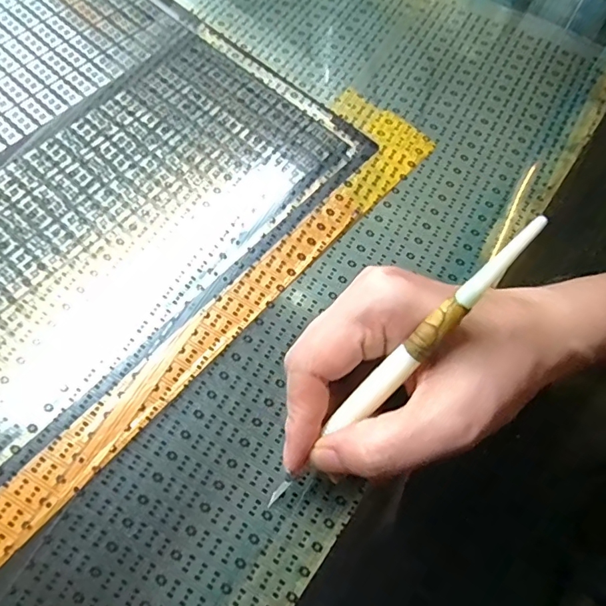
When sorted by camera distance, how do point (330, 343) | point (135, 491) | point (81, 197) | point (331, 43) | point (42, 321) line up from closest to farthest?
point (330, 343) → point (135, 491) → point (42, 321) → point (81, 197) → point (331, 43)

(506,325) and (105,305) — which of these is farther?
(105,305)

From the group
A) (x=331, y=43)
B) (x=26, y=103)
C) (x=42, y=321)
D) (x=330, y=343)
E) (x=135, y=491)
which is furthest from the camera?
(x=331, y=43)

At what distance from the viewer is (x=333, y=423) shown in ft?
0.623

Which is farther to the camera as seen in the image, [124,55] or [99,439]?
[124,55]

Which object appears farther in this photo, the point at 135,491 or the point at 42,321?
the point at 42,321

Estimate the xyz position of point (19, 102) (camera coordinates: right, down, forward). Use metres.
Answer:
(-0.165, -0.117, 0.290)

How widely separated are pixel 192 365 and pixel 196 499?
2.28 inches

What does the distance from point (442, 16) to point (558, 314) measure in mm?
238

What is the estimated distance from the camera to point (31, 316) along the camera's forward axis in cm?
23.4

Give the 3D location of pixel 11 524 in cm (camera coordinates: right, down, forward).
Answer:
(-11.7, 8.9, 20.0)

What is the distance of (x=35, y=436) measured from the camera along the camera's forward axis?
0.213 metres

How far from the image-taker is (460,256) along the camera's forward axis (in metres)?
0.261

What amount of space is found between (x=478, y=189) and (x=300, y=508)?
0.192 meters

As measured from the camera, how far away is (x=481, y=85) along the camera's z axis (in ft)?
0.999

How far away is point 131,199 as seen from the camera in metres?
0.262

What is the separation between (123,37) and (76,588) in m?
0.305

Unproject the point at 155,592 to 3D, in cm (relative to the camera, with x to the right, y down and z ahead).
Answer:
(-5.8, 11.4, 19.6)

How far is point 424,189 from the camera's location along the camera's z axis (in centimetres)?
27.4

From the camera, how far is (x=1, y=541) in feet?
0.650

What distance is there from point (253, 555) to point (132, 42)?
30.1 centimetres

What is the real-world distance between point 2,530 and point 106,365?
7.5 centimetres

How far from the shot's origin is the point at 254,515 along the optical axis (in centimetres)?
20.8
